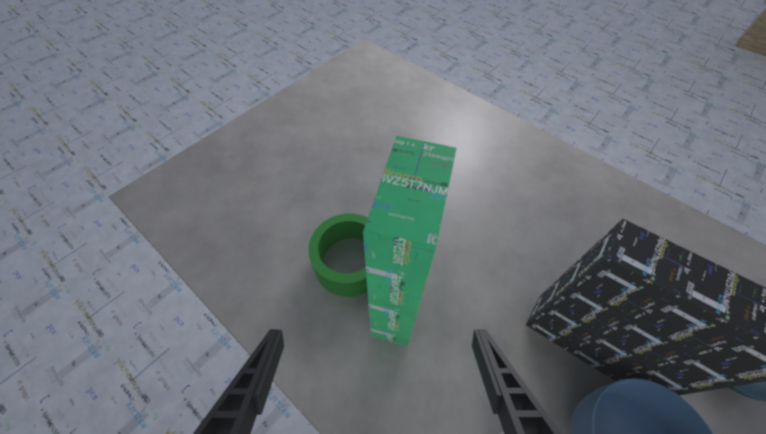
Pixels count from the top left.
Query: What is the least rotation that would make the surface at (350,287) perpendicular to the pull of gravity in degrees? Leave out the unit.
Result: 89
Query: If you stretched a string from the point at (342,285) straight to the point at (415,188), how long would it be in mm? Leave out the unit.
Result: 227
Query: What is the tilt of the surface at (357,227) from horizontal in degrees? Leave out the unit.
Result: 89
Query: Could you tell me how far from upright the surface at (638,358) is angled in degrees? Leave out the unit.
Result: 0
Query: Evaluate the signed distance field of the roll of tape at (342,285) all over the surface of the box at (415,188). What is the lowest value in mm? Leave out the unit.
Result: 6
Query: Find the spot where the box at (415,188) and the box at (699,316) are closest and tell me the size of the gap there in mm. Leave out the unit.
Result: 138
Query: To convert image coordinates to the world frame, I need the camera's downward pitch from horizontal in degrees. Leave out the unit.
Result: 57
